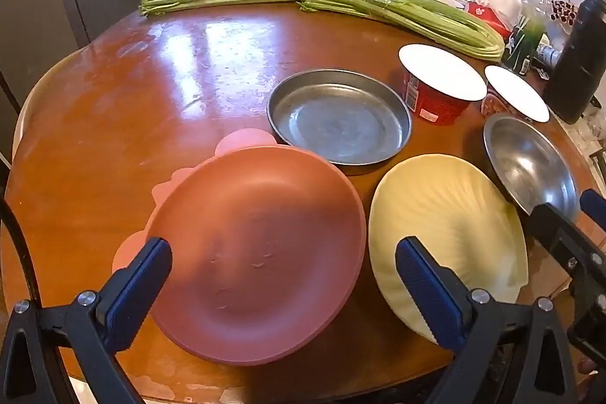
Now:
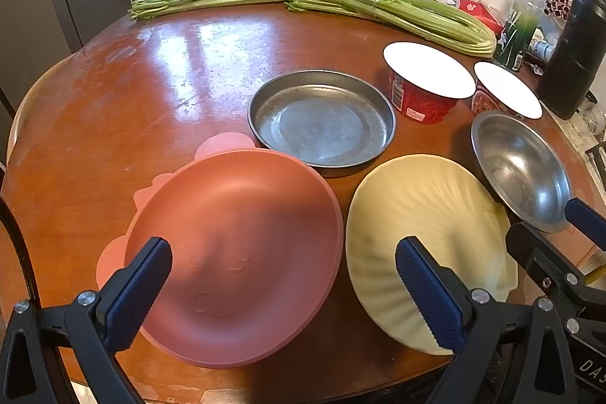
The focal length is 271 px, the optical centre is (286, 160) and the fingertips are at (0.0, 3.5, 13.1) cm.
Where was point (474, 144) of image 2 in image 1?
[486, 145]
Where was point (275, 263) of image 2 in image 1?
[298, 258]
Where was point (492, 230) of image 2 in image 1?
[503, 229]
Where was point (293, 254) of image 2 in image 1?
[317, 250]
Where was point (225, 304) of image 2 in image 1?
[247, 301]
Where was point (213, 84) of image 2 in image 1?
[229, 81]
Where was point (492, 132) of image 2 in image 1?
[502, 135]
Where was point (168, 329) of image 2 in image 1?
[189, 326]
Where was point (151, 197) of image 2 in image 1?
[171, 191]
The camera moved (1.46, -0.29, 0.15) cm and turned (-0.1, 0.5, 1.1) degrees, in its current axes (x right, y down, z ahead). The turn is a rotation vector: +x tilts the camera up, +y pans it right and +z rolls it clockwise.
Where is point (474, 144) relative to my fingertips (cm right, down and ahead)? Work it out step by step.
Same point in image 1: (486, 145)
Lens distortion: too large to triangulate
Depth by eye ≈ 19.1 cm
Right of the camera ≈ 16.1 cm
Down from the camera ≈ -1.4 cm
From the fingertips = (right, down, depth) − fingertips = (16.1, -1.4, 19.1) − (0.0, 3.5, 13.1) = (16.1, -4.9, 6.0) cm
Between the fingers? no
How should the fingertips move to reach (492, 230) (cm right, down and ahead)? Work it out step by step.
Same point in image 1: (503, 229)
Lens distortion: too large to triangulate
Depth by eye ≈ 16.9 cm
Right of the camera ≈ 16.9 cm
Down from the camera ≈ 5.7 cm
From the fingertips = (right, down, depth) − fingertips = (16.9, 5.7, 16.9) − (0.0, 3.5, 13.1) = (16.9, 2.2, 3.8) cm
Between the fingers? no
